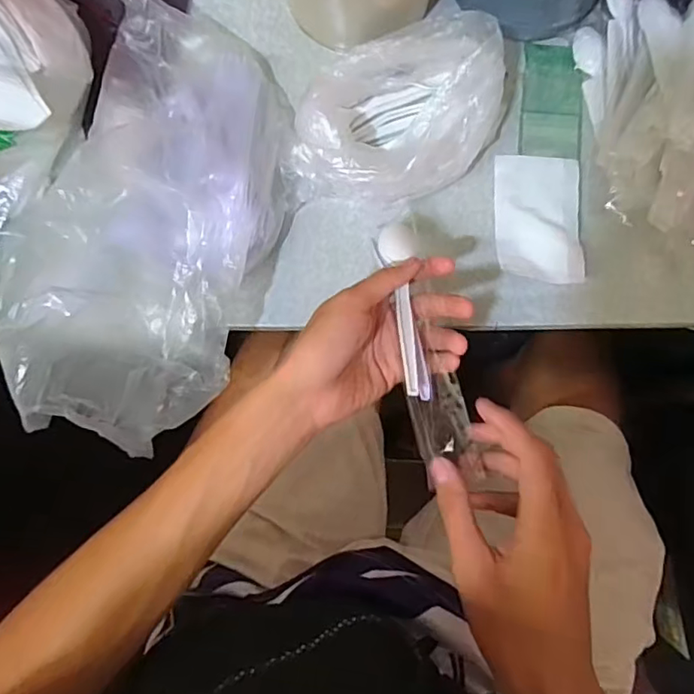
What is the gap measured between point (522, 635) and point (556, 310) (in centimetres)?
28.2

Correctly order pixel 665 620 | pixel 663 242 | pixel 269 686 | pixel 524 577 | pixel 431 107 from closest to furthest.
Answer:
pixel 524 577 → pixel 269 686 → pixel 431 107 → pixel 663 242 → pixel 665 620

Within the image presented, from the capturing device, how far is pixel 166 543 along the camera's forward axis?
0.36 meters

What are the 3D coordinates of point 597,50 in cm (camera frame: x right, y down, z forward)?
(23.6, -28.0, 48.8)

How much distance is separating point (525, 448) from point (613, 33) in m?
0.41

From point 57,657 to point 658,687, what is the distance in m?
1.12

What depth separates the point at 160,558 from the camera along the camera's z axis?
1.168 feet

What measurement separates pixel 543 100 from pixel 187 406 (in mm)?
431

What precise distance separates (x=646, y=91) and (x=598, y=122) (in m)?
0.05

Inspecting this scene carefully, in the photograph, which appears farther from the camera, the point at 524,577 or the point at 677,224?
the point at 677,224

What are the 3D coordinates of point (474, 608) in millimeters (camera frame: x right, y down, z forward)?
(72, 146, 321)

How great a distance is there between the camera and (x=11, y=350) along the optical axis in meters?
0.36

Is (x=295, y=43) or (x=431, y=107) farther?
(x=295, y=43)

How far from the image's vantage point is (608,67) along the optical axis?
0.48 meters

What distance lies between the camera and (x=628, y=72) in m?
0.47

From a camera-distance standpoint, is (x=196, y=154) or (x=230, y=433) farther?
(x=196, y=154)

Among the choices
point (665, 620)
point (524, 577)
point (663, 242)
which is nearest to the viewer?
point (524, 577)

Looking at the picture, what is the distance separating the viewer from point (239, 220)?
1.462 feet

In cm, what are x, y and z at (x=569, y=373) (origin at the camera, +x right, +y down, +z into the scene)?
(23.4, 2.6, 57.3)

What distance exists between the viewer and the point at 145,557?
351mm

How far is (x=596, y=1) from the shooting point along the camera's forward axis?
0.49m

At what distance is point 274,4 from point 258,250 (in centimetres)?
26.2

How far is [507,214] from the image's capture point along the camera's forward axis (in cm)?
49.1
